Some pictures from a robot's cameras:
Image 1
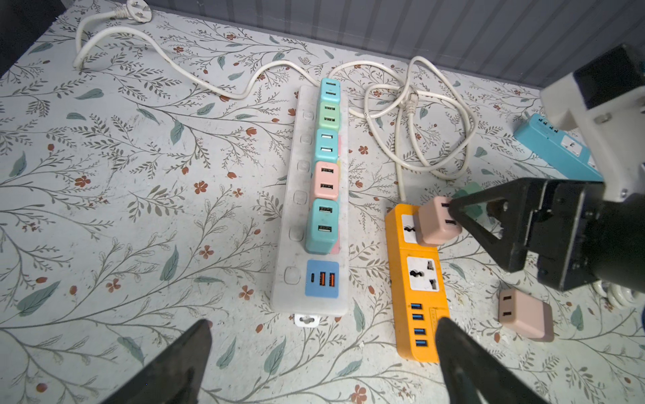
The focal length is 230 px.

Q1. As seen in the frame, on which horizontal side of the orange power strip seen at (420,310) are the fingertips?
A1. Left

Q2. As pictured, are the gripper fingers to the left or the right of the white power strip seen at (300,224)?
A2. Right

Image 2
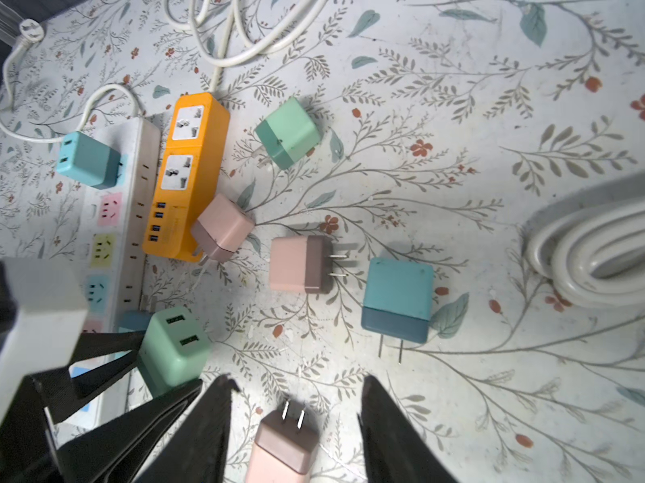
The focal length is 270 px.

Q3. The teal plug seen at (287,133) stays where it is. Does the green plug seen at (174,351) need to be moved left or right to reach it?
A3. Right

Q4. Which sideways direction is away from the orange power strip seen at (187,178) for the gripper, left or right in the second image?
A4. Right

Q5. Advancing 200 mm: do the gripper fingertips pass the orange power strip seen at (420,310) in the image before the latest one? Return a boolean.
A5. True

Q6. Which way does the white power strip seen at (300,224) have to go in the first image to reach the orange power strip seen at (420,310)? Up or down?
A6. Down

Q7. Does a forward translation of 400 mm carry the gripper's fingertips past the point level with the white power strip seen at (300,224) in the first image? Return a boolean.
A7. True

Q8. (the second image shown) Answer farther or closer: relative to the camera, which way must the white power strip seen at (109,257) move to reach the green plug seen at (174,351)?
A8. Closer

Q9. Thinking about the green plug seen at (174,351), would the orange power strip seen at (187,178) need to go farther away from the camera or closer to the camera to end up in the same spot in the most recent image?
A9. Closer

